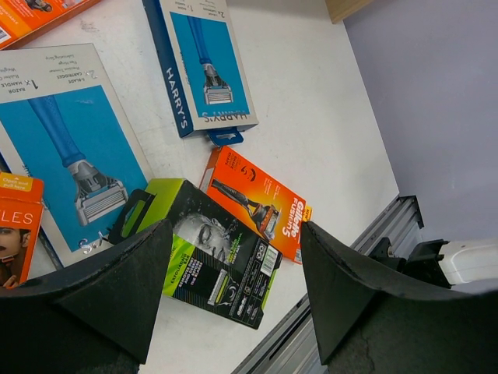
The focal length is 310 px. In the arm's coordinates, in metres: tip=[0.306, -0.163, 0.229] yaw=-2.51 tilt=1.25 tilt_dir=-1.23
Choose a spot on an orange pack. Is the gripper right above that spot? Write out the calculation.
Orange pack: at (21, 208)
Where the gripper would land: (105, 246)
Gap right in the image ≈ -0.078 m
Gap up in the image ≈ 0.020 m
Image right, in the arm's axes = (cos(yaw), sin(yaw)) = (cos(-2.51), sin(-2.51)) = (-0.807, -0.590)
Image up, in the arm's axes = (-sin(yaw), cos(yaw)) = (0.590, -0.807)
Move = gap right * image right + gap up * image up = -0.078 * (-0.807, -0.590) + 0.020 * (0.590, -0.807) = (0.075, 0.030) m
New position = tip + move = (0.306, -0.163) + (0.075, 0.030) = (0.381, -0.133) m
Distance to move = sqrt(0.075^2 + 0.030^2) = 0.081 m
Lined up (within 0.02 m)? 0.081 >= 0.02, so no
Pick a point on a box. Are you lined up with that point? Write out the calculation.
Box: at (192, 31)
Where the gripper would land: (105, 246)
Gap right in the image ≈ 0.059 m
Gap up in the image ≈ 0.268 m
Image right, in the arm's axes = (cos(yaw), sin(yaw)) = (cos(-2.51), sin(-2.51)) = (-0.807, -0.590)
Image up, in the arm's axes = (-sin(yaw), cos(yaw)) = (0.590, -0.807)
Move = gap right * image right + gap up * image up = 0.059 * (-0.807, -0.590) + 0.268 * (0.590, -0.807) = (0.111, -0.251) m
New position = tip + move = (0.306, -0.163) + (0.111, -0.251) = (0.417, -0.414) m
Distance to move = sqrt(0.111^2 + (-0.251)^2) = 0.274 m
Lined up (within 0.02 m)? 0.274 >= 0.02, so no
